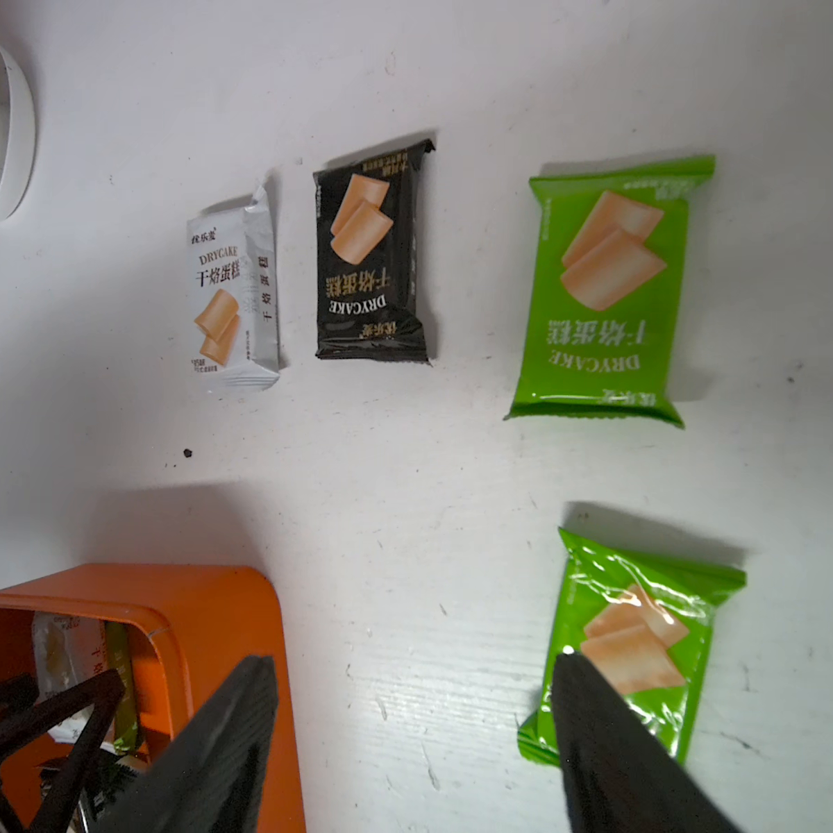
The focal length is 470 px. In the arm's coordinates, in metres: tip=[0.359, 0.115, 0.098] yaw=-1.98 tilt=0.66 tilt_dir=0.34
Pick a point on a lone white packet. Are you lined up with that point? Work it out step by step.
Lone white packet: at (231, 303)
Spot straight below the gripper: (520, 560)
Error right in the image ≈ -0.132 m
Error up in the image ≈ 0.098 m
Image right, in the arm's axes = (cos(yaw), sin(yaw)) = (cos(-1.98), sin(-1.98)) = (-0.398, -0.917)
Image up, in the arm's axes = (-sin(yaw), cos(yaw)) = (0.917, -0.398)
Move = error right × image right + error up × image up = -0.132 × (-0.398, -0.917) + 0.098 × (0.917, -0.398) = (0.142, 0.082) m
Target = tip + move = (0.359, 0.115) + (0.142, 0.082) = (0.501, 0.197) m
Length of the move = √(0.142² + 0.082²) = 0.164 m
Lined up (within 0.02 m)? 0.164 ≥ 0.02, so no
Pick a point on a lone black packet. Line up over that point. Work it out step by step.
Lone black packet: at (368, 252)
Spot straight below the gripper: (520, 560)
Error right in the image ≈ -0.056 m
Error up in the image ≈ 0.110 m
Image right, in the arm's axes = (cos(yaw), sin(yaw)) = (cos(-1.98), sin(-1.98)) = (-0.398, -0.917)
Image up, in the arm's axes = (-sin(yaw), cos(yaw)) = (0.917, -0.398)
Move = error right × image right + error up × image up = -0.056 × (-0.398, -0.917) + 0.110 × (0.917, -0.398) = (0.123, 0.008) m
Target = tip + move = (0.359, 0.115) + (0.123, 0.008) = (0.482, 0.123) m
Length of the move = √(0.123² + 0.008²) = 0.123 m
Lined up before moving (within 0.02 m)? 0.123 ≥ 0.02, so no
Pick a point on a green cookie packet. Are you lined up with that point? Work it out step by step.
Green cookie packet: at (635, 650)
Spot straight below the gripper: (520, 560)
Error right in the image ≈ 0.039 m
Error up in the image ≈ -0.017 m
Image right, in the arm's axes = (cos(yaw), sin(yaw)) = (cos(-1.98), sin(-1.98)) = (-0.398, -0.917)
Image up, in the arm's axes = (-sin(yaw), cos(yaw)) = (0.917, -0.398)
Move = error right × image right + error up × image up = 0.039 × (-0.398, -0.917) + (-0.017) × (0.917, -0.398) = (-0.031, -0.029) m
Target = tip + move = (0.359, 0.115) + (-0.031, -0.029) = (0.328, 0.086) m
Length of the move = √((-0.031)² + (-0.029)²) = 0.042 m
Lined up (within 0.02 m)? 0.042 ≥ 0.02, so no
